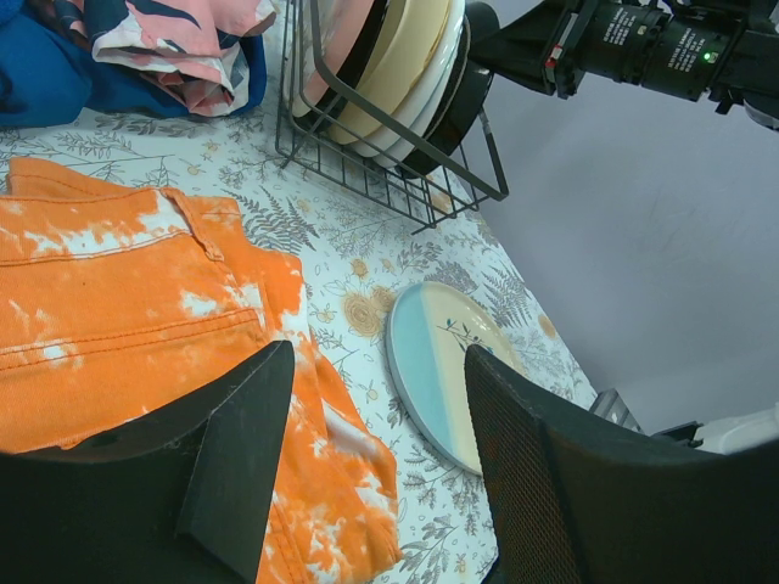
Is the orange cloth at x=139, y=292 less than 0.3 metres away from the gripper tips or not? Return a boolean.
True
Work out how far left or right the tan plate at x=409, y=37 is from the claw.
Right by 0.026 metres.
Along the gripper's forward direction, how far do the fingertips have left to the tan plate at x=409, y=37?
0.375 metres.
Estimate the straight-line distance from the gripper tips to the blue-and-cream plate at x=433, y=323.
0.348 metres.
